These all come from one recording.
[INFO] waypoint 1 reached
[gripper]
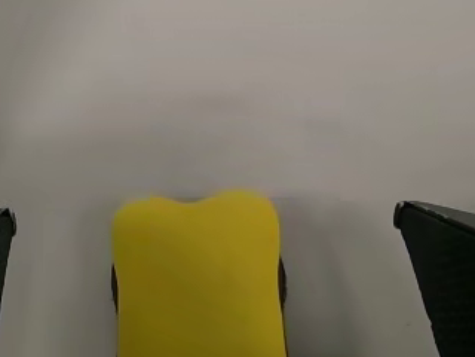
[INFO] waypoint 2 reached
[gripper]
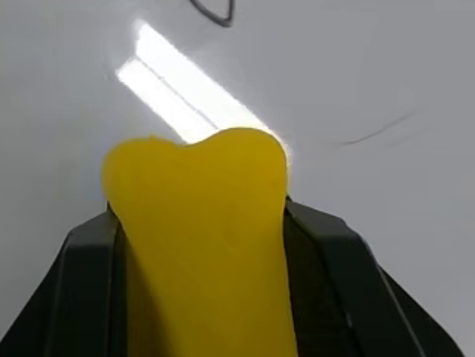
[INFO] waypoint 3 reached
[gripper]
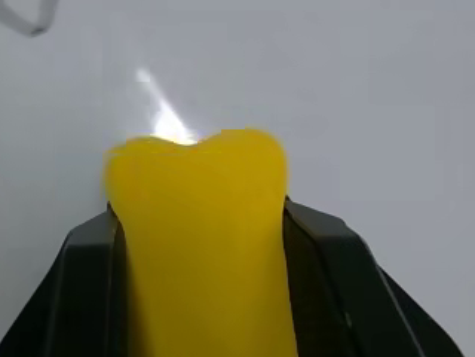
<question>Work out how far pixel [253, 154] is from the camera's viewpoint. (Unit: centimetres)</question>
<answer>10.3 cm</answer>
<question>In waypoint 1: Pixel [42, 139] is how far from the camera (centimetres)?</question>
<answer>12.8 cm</answer>
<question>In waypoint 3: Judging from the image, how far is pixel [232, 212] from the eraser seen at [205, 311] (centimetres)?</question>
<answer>1.7 cm</answer>
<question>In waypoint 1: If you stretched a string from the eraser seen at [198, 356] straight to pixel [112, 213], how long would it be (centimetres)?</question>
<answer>3.9 cm</answer>
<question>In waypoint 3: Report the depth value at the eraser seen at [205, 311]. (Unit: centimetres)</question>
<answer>8.9 cm</answer>
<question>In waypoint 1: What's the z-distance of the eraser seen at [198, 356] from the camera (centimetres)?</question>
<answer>10.0 cm</answer>
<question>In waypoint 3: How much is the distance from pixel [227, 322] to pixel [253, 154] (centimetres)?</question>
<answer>3.0 cm</answer>
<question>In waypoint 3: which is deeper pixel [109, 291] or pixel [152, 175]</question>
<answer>Pixel [152, 175]</answer>
